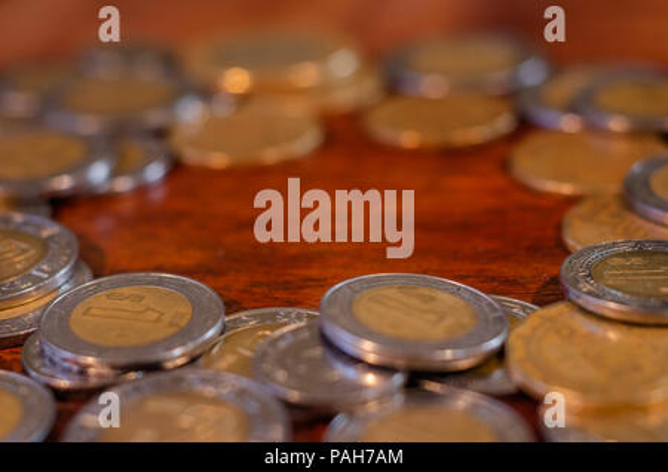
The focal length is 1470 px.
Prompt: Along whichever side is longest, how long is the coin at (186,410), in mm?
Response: 22 millimeters.

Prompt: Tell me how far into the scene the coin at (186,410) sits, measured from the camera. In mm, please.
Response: 150 millimeters.

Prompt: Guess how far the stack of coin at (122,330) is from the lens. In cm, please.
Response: 16.3 centimeters.

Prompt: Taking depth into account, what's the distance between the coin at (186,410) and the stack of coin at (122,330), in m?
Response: 0.017 meters.

